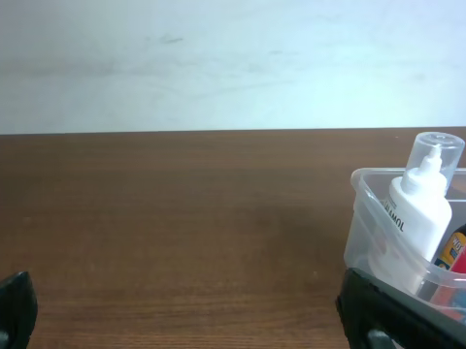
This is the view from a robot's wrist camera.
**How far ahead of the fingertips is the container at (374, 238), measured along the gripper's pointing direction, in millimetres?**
156

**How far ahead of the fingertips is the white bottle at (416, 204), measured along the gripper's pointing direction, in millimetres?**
143

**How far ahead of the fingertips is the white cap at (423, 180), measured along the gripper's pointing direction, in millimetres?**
148

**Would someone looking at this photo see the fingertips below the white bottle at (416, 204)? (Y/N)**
Y

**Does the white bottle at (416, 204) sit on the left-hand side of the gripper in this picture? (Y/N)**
N

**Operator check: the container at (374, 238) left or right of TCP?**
right

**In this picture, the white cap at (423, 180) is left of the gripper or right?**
right

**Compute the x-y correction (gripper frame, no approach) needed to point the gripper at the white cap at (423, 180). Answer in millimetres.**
184 to the right, then 39 down

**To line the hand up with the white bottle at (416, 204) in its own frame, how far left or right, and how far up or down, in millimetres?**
181 to the right, then 57 down

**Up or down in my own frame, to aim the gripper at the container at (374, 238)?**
down

